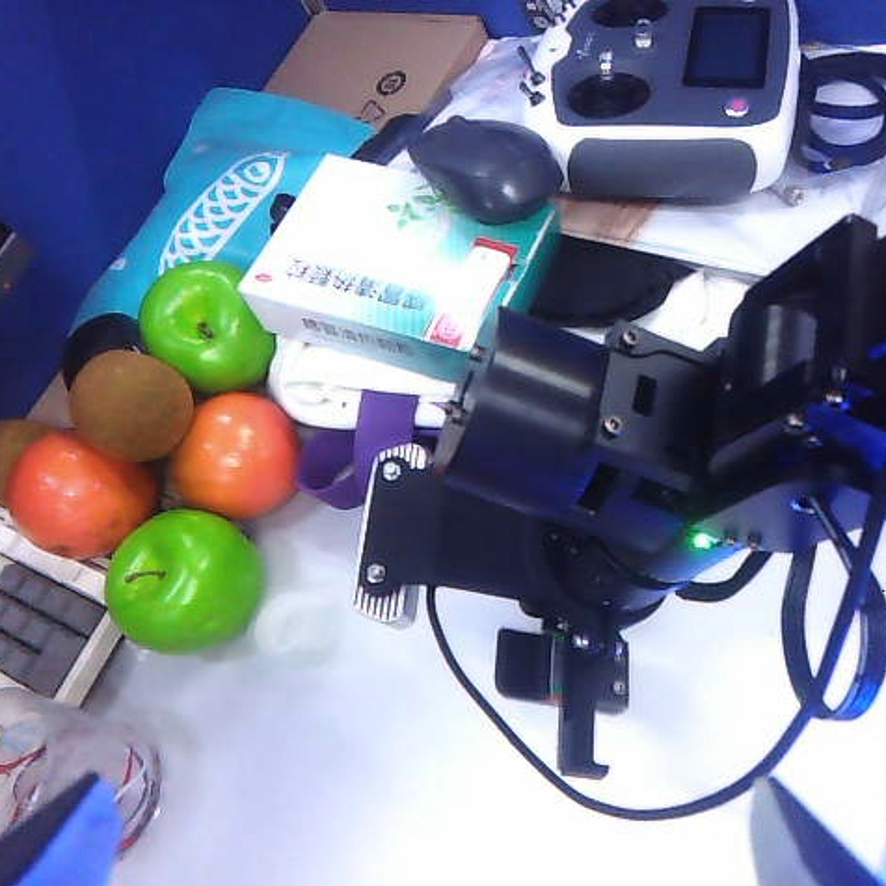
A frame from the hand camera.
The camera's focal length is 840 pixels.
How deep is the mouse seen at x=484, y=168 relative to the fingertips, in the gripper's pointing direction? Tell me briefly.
About 39.0 centimetres, forward only.
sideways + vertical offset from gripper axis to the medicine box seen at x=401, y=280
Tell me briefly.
The gripper should go 5.3 centimetres left and 5.9 centimetres down.
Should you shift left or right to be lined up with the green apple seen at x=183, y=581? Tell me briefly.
For the green apple seen at x=183, y=581, it's left.
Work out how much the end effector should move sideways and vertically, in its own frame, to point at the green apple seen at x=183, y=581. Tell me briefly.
The gripper should go 16.9 centimetres left and 20.3 centimetres down.
